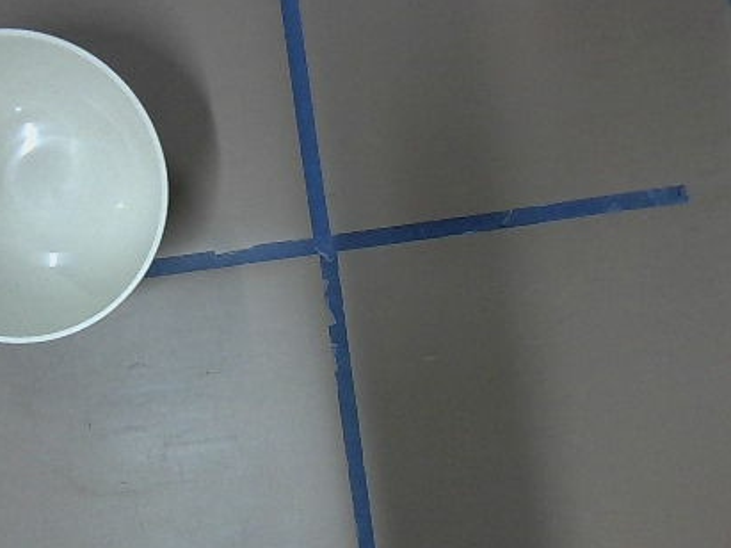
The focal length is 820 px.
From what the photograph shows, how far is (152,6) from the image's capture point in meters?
0.455

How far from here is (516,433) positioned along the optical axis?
49.0 centimetres

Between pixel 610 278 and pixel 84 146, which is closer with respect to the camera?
pixel 84 146

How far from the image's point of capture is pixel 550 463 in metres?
0.494

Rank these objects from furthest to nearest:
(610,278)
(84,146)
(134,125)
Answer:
1. (610,278)
2. (84,146)
3. (134,125)

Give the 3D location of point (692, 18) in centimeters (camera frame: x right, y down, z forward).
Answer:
(18.0, -14.1, 47.2)

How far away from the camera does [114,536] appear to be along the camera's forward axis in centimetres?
48.2

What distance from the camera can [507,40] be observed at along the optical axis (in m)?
0.467

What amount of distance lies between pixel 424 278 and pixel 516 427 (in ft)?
0.343

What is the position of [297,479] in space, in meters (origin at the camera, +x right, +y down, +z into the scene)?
(-0.040, 0.122, 0.485)

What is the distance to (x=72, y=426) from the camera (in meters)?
0.475

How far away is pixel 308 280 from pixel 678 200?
0.214m

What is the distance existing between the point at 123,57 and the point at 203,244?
4.45 inches

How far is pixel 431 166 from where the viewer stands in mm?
472

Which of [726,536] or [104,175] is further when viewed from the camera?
[726,536]

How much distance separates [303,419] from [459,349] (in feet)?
0.329

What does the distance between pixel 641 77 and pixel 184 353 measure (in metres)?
0.302

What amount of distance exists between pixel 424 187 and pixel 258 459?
0.611 feet

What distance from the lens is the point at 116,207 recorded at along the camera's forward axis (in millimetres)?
460

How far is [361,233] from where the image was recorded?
47.3cm

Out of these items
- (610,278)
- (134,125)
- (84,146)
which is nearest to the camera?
(134,125)

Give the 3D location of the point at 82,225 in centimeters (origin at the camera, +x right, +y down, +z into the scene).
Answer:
(-16.1, -2.8, 46.2)
